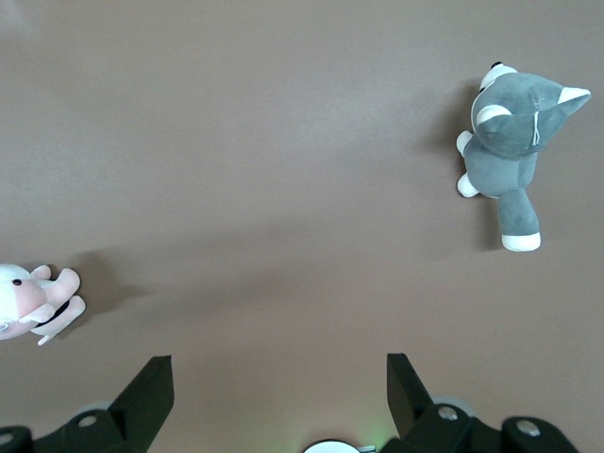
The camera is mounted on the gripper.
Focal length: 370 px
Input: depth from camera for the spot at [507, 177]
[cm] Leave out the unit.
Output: 54.7
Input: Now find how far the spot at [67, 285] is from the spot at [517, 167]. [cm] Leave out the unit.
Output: 76.8
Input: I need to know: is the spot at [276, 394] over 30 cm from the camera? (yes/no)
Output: yes
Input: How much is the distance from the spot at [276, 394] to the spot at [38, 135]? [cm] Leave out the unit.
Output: 64.1
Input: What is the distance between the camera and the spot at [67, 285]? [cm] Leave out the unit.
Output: 64.2
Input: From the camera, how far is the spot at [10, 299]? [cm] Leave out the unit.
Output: 53.3
